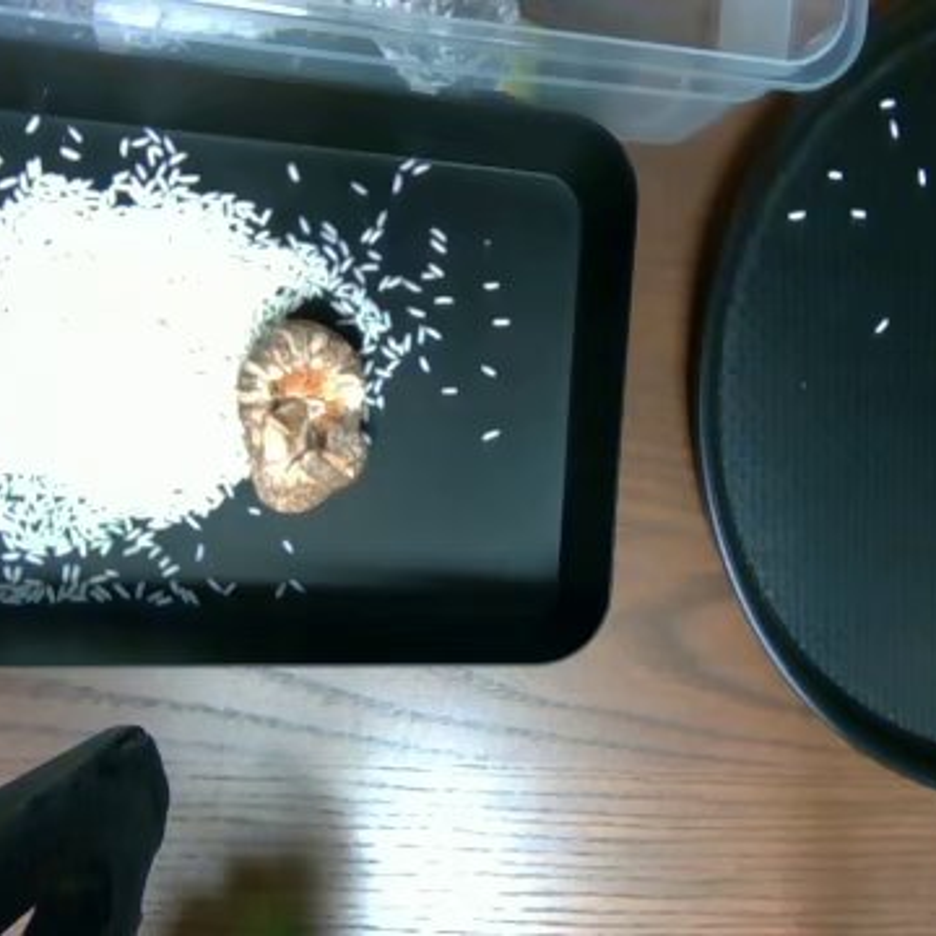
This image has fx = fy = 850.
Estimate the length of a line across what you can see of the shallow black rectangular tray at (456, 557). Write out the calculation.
Real span: about 19.4 cm
Edge pixels: (180, 66), (180, 661)
Apparent span = 661 - 66 = 595 px
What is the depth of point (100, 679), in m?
0.299
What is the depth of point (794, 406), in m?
0.346
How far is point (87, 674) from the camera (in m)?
0.298
